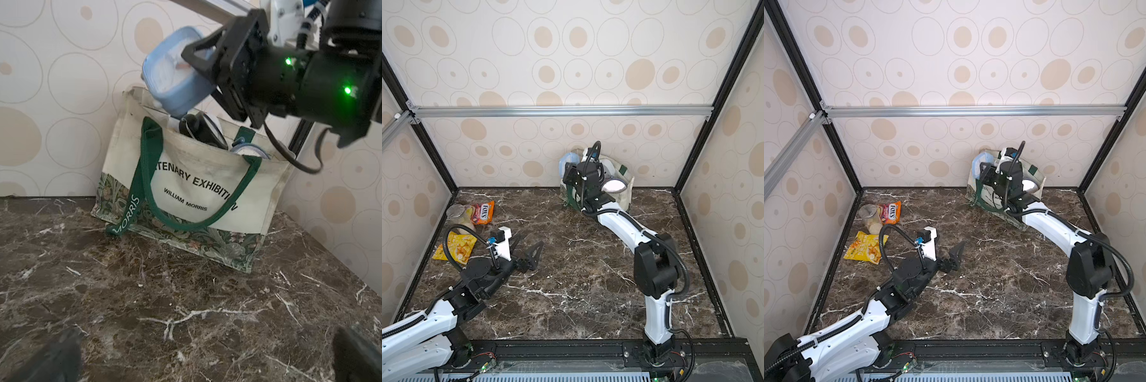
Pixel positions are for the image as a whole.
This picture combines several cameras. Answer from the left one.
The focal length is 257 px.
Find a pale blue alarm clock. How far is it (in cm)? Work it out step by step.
Pixel: (168, 74)
Edges: (161, 43), (204, 98)
Size in the image = √((204 - 161)² + (98 - 43)²) = 70 px
Actual size ≈ 7.9 cm
Depth = focal length × actual size / size in the image = 257 × 7.9 / 70 = 29.0 cm
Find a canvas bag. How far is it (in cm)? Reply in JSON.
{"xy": [200, 190], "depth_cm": 41.8}
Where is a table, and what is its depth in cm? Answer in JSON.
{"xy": [1, 286], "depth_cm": 34.1}
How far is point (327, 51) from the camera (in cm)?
22.0
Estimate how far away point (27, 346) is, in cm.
29.4
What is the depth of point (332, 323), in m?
0.48
